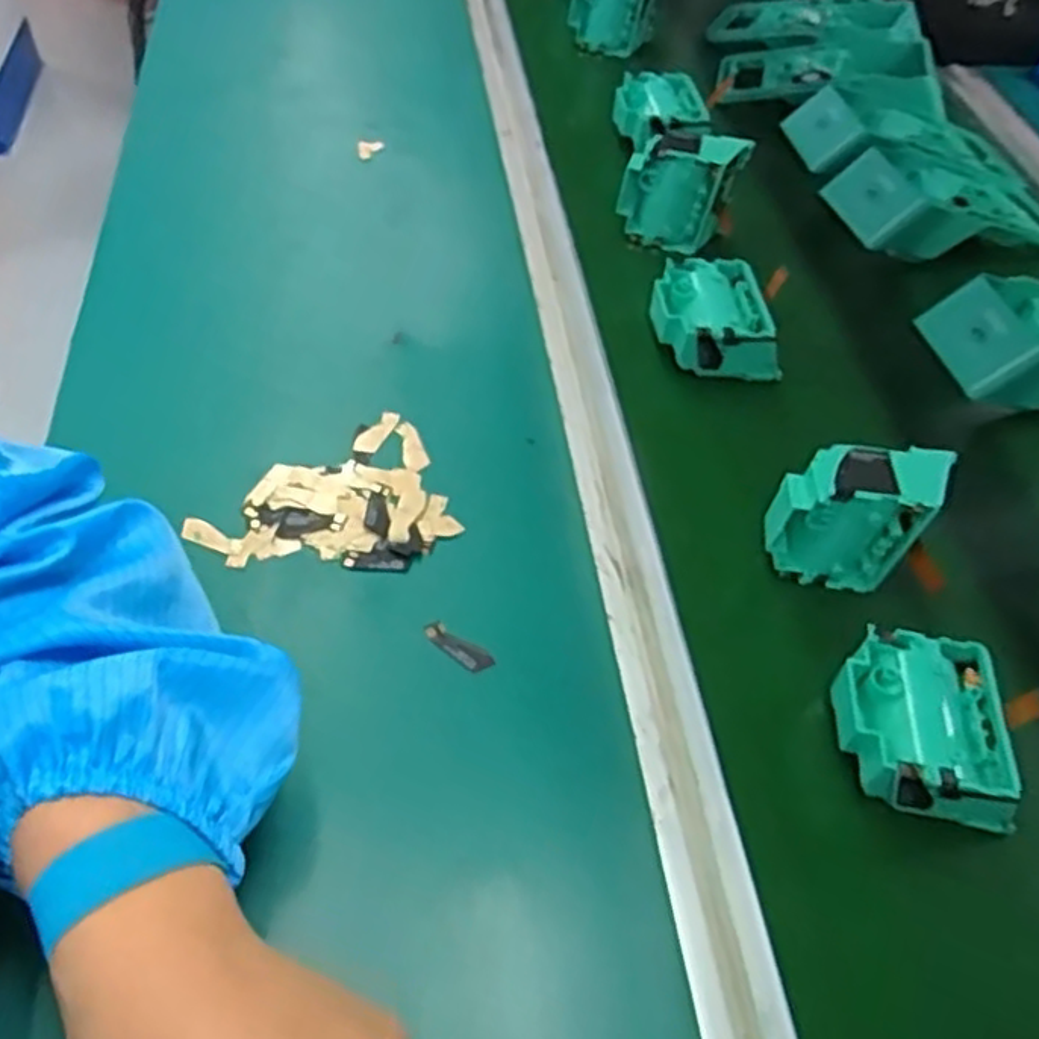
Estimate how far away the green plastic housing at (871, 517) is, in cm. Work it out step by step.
Edges: (763, 516), (936, 516)
True size ~ 8.9 cm
Apparent size = 936 - 763 = 173 px
Focal length ~ 910 px
Depth = focal length * true size / apparent size = 910 * 8.9 / 173 = 46.8 cm
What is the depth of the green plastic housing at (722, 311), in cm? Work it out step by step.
Edges: (649, 319), (773, 319)
True size ~ 7.9 cm
Apparent size = 773 - 649 = 124 px
Depth = focal length * true size / apparent size = 910 * 7.9 / 124 = 58.0 cm
